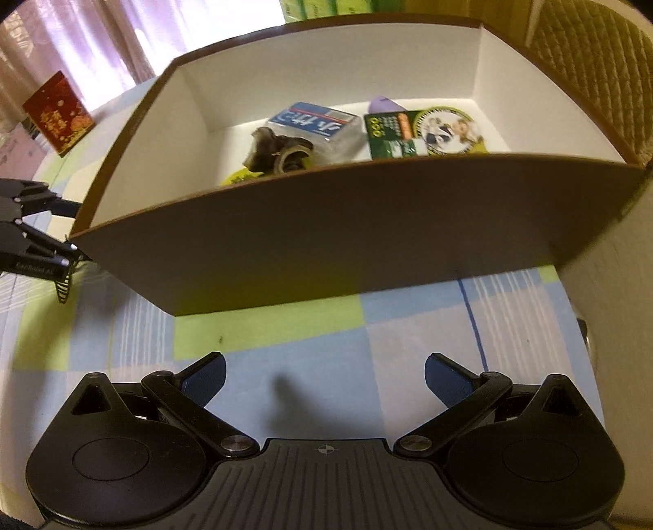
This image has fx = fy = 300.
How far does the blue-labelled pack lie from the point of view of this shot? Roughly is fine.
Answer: 10 in
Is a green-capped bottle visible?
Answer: no
